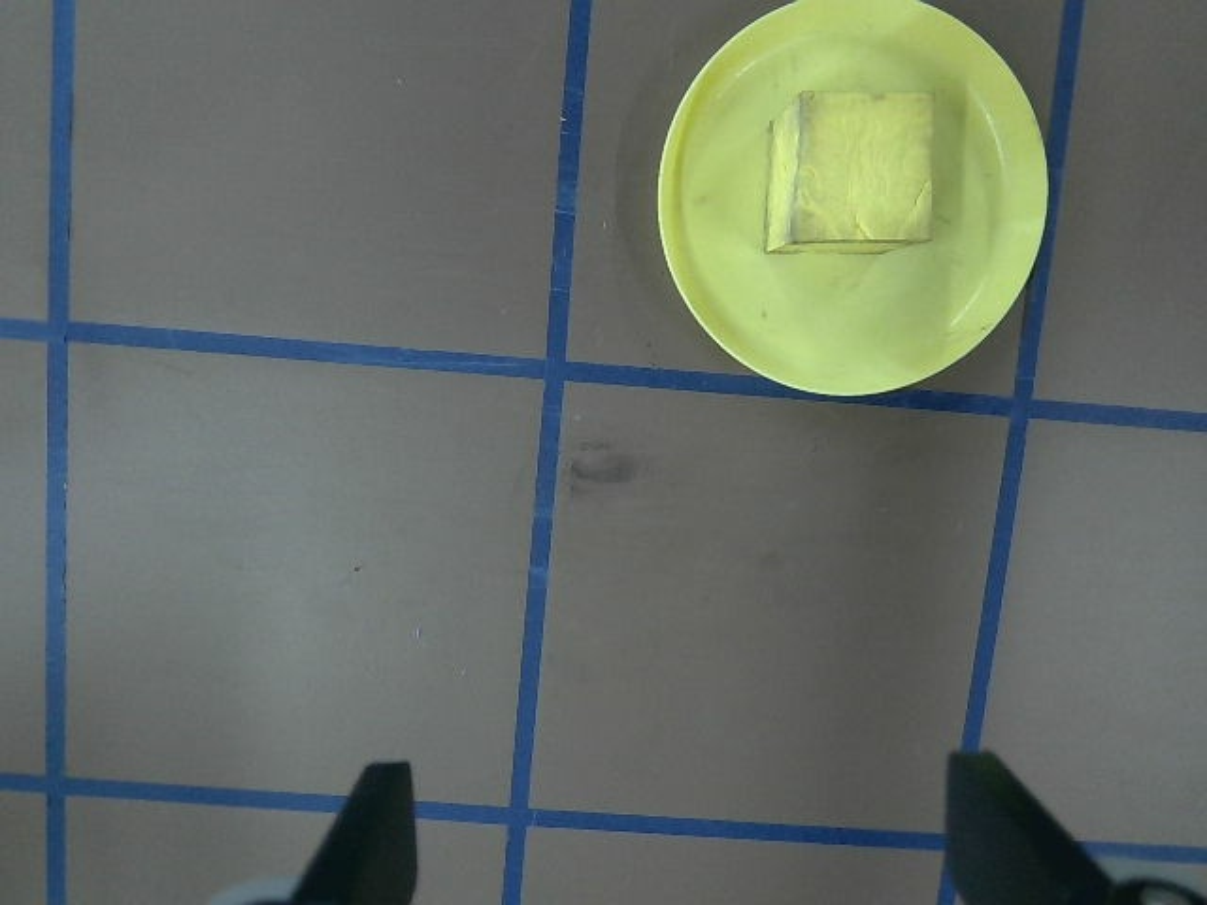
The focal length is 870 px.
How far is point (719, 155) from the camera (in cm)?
41.6
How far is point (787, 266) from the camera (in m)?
0.425
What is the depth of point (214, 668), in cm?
44.8
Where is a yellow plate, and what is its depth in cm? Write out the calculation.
Position in the image: (840, 325)
Opposite edges: (659, 197), (1045, 197)
Size in the image = 1045 - 659 = 386 px
Real size ≈ 18.2 cm
Depth = focal length · real size / size in the image = 870 · 18.2 / 386 = 41.0 cm
